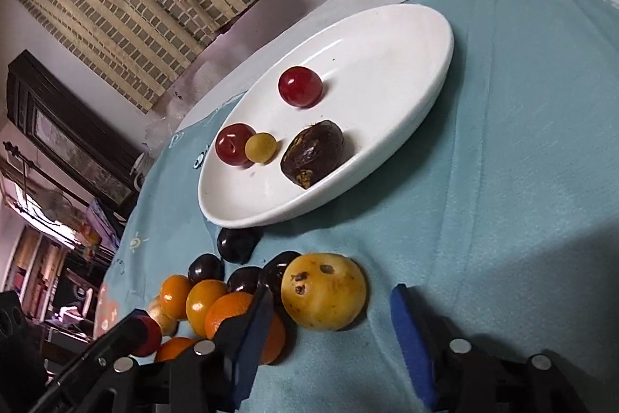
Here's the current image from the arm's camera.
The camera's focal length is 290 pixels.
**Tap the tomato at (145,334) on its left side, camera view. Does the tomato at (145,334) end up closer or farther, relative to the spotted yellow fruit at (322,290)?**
closer

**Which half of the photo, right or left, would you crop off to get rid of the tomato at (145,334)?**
left

